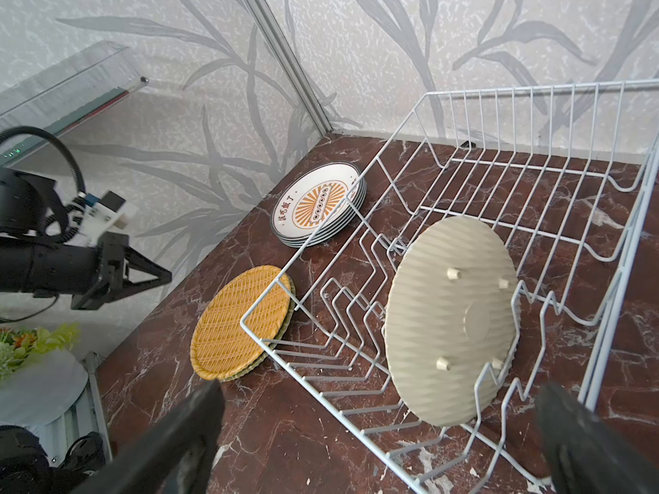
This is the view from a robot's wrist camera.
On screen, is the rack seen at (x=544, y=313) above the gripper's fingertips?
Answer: Yes
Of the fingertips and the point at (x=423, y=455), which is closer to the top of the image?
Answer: The fingertips
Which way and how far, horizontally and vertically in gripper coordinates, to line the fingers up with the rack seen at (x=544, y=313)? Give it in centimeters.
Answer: Right 17.5 cm, then down 14.6 cm
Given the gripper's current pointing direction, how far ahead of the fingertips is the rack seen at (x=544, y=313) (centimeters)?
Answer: Roughly 19.3 cm
